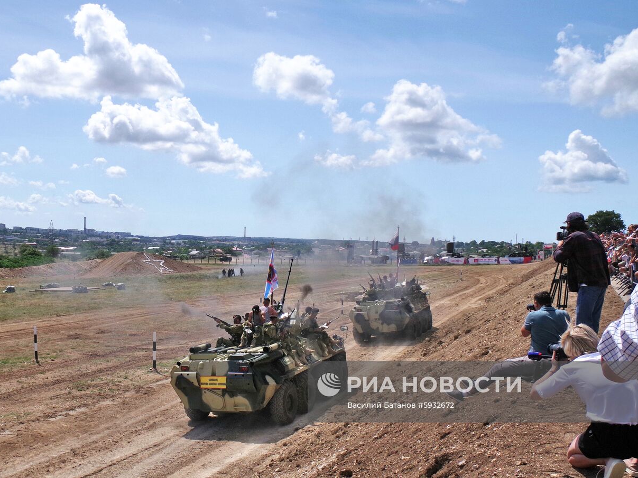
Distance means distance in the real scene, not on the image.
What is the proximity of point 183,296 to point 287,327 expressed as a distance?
28814mm

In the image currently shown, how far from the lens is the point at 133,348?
848 inches

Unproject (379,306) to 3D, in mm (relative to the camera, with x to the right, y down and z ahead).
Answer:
(2135, 2363, 21543)

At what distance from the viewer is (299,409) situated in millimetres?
12651

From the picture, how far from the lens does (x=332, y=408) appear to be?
13.2 m

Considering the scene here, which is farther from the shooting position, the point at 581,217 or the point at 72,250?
the point at 72,250

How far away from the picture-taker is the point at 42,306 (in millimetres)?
34307

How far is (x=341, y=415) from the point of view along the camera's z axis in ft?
39.2

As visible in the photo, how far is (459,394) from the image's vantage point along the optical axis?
741cm

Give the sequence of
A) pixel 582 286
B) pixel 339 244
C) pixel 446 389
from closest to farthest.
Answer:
1. pixel 582 286
2. pixel 446 389
3. pixel 339 244

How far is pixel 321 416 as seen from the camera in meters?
12.4

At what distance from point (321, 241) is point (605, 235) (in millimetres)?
13813

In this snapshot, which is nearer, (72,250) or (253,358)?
(253,358)

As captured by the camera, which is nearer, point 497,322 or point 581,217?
point 581,217

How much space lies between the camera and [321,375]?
14011 mm

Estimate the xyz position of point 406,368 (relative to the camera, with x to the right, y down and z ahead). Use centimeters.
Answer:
(200, 297, 1406)

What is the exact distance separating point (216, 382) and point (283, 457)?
243 cm

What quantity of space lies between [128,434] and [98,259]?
54145 millimetres

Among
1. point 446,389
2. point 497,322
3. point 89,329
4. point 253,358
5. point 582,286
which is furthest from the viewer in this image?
point 89,329

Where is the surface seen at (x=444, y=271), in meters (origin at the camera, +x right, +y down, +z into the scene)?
(13.65, 3.51, 66.64)

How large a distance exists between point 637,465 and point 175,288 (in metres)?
43.0

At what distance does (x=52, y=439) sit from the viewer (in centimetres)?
1115

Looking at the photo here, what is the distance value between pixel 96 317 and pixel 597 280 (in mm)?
27246
